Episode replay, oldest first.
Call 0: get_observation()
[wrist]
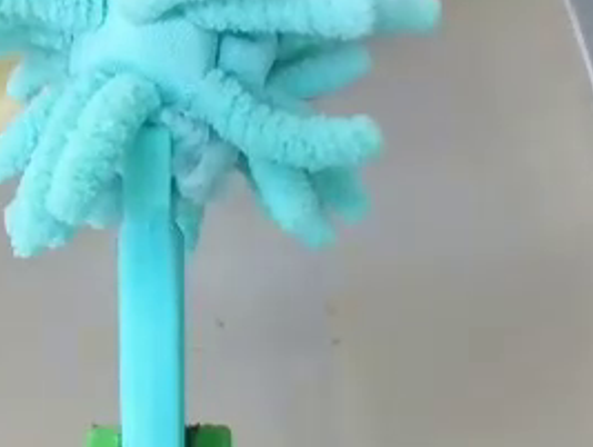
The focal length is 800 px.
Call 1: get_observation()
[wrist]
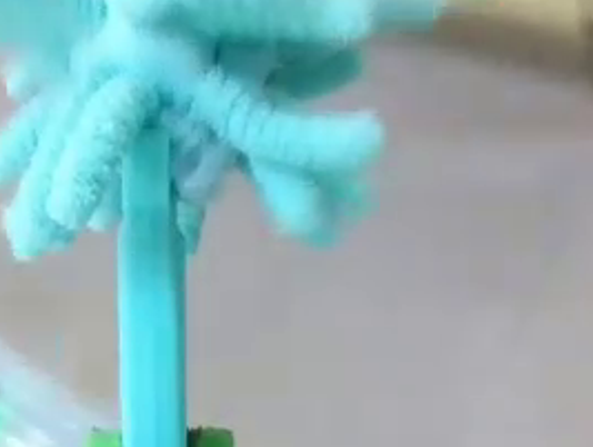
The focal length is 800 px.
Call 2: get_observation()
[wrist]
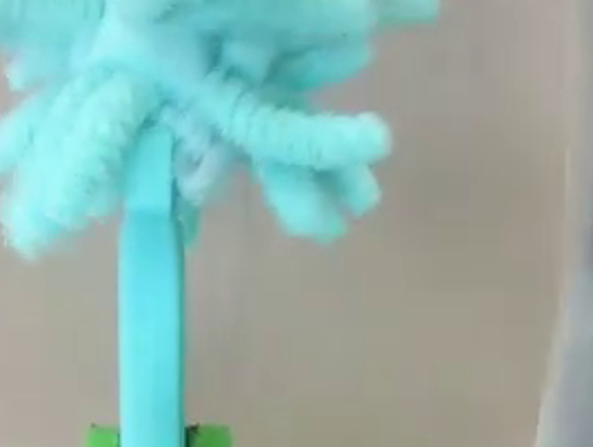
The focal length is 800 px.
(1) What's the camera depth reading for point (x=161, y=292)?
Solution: I'd estimate 11.3 centimeters.
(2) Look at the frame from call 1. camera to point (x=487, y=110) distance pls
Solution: It's 69.8 centimeters away.
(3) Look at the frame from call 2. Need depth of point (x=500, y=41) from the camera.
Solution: It's roughly 55.4 centimeters from the lens.
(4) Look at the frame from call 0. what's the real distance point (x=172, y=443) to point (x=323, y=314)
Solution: Around 44.0 centimeters.
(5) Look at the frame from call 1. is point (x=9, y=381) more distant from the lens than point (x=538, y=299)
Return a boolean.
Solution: true
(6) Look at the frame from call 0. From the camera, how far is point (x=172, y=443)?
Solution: About 11.7 centimeters from the camera.
